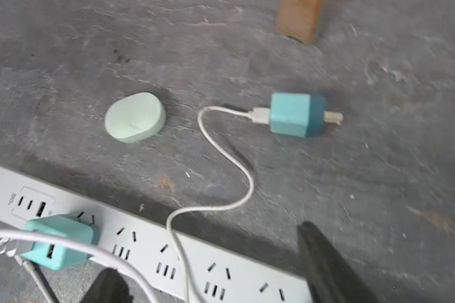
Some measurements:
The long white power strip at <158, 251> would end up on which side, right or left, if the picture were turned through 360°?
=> left
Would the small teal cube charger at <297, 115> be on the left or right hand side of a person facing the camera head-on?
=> left
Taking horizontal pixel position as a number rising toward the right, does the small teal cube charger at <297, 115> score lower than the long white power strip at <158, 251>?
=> no
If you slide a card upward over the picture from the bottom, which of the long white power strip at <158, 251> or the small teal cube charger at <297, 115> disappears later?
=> the small teal cube charger
